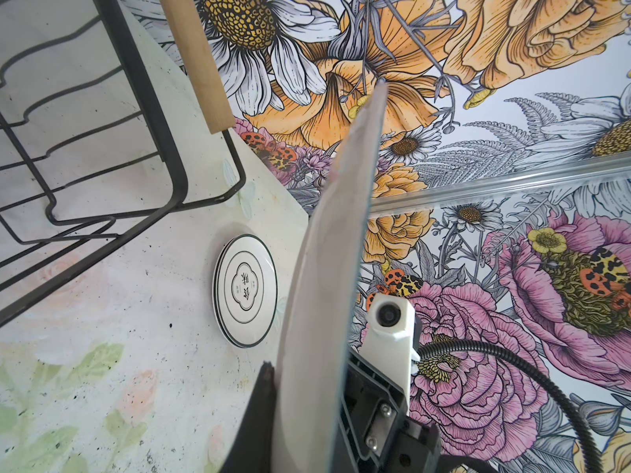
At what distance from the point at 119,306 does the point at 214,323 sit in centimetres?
15.3

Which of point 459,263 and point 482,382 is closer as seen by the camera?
point 482,382

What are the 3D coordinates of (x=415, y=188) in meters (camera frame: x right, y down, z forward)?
(0.264, -0.122, 0.749)

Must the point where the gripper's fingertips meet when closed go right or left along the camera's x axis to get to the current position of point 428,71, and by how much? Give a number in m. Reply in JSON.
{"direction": "right", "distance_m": 0.186}

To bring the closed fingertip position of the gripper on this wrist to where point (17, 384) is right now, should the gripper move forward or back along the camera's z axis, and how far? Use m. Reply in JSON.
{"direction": "forward", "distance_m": 0.095}

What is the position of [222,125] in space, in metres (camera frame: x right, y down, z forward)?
(-0.061, -0.067, 0.164)

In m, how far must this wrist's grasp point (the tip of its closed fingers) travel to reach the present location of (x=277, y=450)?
0.030

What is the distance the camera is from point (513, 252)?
0.665m

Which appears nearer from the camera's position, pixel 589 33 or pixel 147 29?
pixel 147 29

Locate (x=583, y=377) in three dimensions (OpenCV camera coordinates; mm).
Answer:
(494, 245, 566)

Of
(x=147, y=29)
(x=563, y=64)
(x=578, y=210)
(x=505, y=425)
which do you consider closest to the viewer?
(x=147, y=29)

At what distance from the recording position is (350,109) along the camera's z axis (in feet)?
1.611

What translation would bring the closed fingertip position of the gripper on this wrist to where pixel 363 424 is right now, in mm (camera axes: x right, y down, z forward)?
(40, 62, 80)

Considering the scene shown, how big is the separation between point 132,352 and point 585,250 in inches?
33.02

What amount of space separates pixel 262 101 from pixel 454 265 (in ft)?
1.881

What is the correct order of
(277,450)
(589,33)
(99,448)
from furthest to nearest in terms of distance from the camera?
(589,33) → (99,448) → (277,450)

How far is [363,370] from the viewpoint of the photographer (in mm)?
183

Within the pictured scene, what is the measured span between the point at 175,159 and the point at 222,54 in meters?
0.298

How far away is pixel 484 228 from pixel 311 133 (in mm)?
481

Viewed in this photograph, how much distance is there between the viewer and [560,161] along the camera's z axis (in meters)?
0.649

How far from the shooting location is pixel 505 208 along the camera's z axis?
27.57 inches

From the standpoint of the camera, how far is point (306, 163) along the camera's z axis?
63.6 cm

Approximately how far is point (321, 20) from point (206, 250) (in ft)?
1.136

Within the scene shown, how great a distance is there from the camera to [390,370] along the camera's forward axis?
0.218m

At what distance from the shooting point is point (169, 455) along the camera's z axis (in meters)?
0.308

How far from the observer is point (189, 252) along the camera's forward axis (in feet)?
1.208
